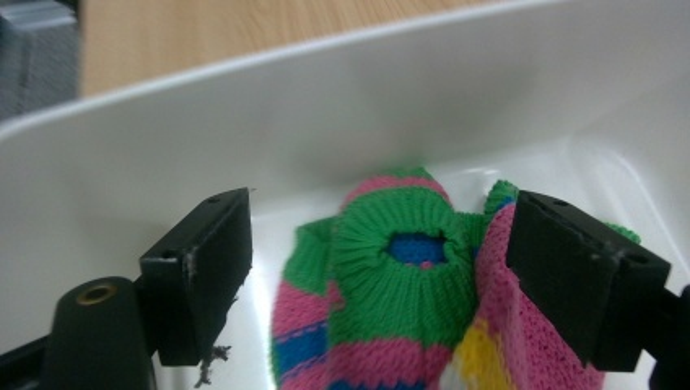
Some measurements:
What's the straight distance from the spot at (283, 77) over to the spot at (176, 119)? (Unit: cm)
3.9
distance camera the tub near (326, 106)
(Unit: cm)
12.8
The spot at (100, 72) vs the spot at (283, 77), which is nearer the lens?
spot at (283, 77)
Depth estimate for the spot at (186, 108), please. (Unit: cm)
11.3
Looking at this photo, what's the depth of the spot at (176, 119)? (Unit: cm)
11.6
